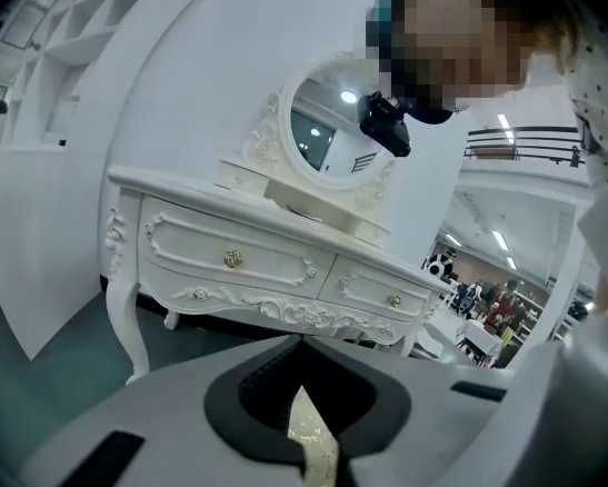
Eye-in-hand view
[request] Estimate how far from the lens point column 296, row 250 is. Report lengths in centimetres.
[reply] Approximately 32.2 centimetres.
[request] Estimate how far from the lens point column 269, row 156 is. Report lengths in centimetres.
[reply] Approximately 60.0 centimetres.
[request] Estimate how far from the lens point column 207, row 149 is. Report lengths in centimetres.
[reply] Approximately 56.2 centimetres.
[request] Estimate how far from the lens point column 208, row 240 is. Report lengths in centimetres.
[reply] Approximately 26.1 centimetres.
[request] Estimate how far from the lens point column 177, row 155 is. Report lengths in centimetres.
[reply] Approximately 53.9 centimetres.
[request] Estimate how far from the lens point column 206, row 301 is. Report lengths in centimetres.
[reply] Approximately 29.4 centimetres.
